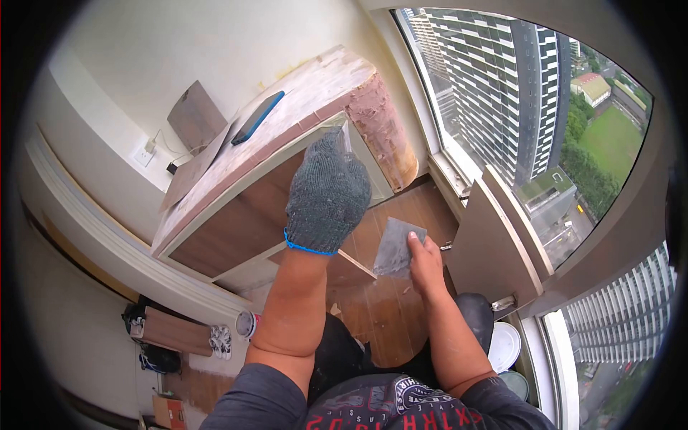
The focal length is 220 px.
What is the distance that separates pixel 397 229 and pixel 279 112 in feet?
1.12

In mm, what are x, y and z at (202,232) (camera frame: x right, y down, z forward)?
(-358, 39, 452)

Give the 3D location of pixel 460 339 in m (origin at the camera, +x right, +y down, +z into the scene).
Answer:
(0.201, 0.220, 0.312)

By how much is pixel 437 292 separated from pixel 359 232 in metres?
0.83

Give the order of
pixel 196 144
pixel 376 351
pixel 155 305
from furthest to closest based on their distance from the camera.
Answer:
pixel 155 305, pixel 376 351, pixel 196 144

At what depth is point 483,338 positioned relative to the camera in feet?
1.14

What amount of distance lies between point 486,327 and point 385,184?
0.39m

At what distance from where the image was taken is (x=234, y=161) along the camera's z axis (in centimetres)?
37.5

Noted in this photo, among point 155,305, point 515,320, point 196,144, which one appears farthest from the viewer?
point 155,305

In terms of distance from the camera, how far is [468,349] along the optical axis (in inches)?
11.74

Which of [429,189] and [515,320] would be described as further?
[429,189]

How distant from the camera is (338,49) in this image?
517 millimetres

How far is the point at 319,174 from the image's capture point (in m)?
0.22

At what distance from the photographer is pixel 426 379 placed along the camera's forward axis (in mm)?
382

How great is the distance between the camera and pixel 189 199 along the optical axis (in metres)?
0.44

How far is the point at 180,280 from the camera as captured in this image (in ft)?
3.13

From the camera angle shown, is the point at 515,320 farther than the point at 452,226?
No

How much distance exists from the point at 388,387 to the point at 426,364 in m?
0.19

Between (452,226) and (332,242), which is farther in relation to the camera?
(452,226)

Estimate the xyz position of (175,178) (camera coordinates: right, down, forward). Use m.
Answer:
(-0.612, -0.137, 0.592)

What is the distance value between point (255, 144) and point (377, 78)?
0.24m

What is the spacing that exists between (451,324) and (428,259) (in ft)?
0.42

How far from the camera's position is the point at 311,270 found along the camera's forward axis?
0.23m
